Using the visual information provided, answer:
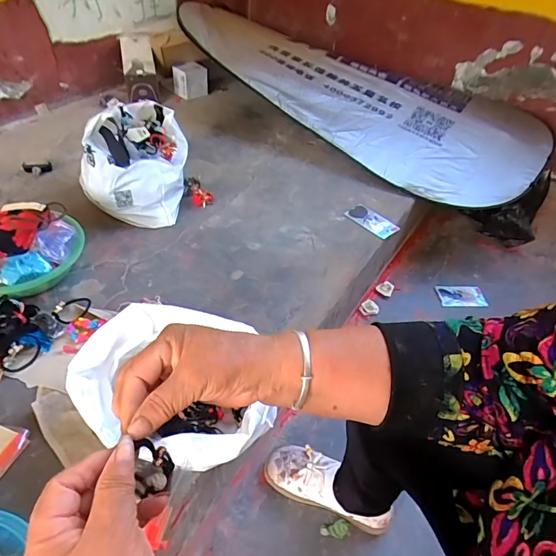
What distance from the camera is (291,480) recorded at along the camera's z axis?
2.401 ft

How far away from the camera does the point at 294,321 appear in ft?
2.73

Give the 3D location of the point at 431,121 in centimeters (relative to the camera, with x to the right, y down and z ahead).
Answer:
(52.0, -53.0, 136.8)

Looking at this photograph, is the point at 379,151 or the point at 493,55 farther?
the point at 493,55

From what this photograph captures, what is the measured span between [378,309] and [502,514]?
2.779 ft

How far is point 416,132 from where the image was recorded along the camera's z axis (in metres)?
1.34

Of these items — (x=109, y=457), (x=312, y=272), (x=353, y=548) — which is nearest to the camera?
(x=109, y=457)

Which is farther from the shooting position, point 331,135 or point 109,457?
point 331,135

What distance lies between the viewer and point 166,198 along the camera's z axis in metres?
1.01

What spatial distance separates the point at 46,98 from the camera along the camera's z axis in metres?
1.44

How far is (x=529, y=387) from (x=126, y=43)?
1.77 meters

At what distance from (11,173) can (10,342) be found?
0.64m

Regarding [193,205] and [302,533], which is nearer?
[302,533]

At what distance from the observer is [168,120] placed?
107.5cm

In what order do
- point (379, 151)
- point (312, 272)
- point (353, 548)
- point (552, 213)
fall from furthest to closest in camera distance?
1. point (552, 213)
2. point (379, 151)
3. point (312, 272)
4. point (353, 548)

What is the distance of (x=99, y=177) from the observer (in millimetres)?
921

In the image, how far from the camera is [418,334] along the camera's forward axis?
0.35 metres

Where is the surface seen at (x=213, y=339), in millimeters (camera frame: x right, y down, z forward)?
(-48, 46, 301)

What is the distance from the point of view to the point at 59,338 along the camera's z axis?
727 millimetres

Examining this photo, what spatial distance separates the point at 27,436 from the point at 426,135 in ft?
4.40

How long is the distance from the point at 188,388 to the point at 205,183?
3.036 ft

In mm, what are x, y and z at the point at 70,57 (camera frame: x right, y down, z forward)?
(-739, -783, 1438)

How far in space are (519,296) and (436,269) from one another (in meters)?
0.24
